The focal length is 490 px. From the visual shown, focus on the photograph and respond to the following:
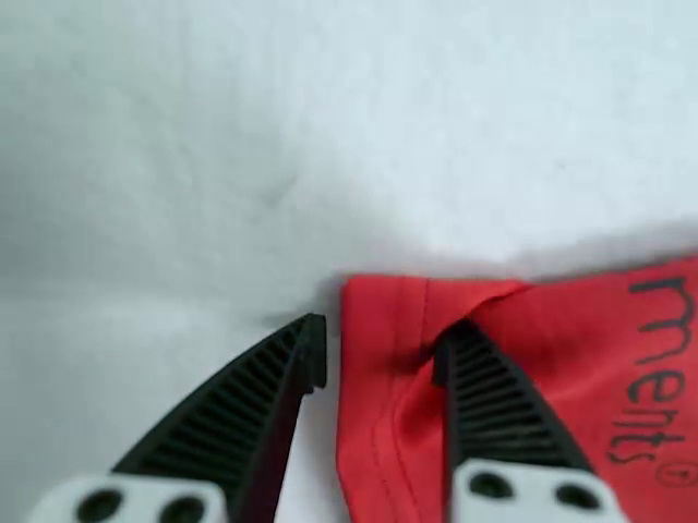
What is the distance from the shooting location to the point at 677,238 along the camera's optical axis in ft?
0.391

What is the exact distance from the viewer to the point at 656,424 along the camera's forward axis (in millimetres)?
128

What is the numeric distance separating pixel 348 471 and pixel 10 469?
0.106m

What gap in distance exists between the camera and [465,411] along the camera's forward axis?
0.095 meters

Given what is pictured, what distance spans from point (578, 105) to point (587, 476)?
0.244ft

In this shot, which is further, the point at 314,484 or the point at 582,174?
the point at 314,484

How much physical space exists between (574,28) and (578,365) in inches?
3.03

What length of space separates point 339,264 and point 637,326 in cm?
7.3

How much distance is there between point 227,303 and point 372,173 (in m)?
0.050

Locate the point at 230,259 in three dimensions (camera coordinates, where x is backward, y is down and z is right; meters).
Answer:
(-0.122, -0.001, -0.029)

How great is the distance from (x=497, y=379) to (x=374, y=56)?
7.2cm

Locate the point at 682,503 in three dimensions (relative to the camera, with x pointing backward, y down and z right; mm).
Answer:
(-136, 67, 93)

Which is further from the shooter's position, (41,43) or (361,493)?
(361,493)

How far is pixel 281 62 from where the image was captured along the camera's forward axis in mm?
103

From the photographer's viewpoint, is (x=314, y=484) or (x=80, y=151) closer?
(x=80, y=151)

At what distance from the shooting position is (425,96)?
106 millimetres

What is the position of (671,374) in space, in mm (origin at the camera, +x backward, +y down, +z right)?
(-122, 28, 80)

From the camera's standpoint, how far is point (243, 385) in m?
0.103

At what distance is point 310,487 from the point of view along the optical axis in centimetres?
15.7

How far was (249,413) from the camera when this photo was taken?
95 millimetres

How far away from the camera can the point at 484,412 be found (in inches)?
3.69
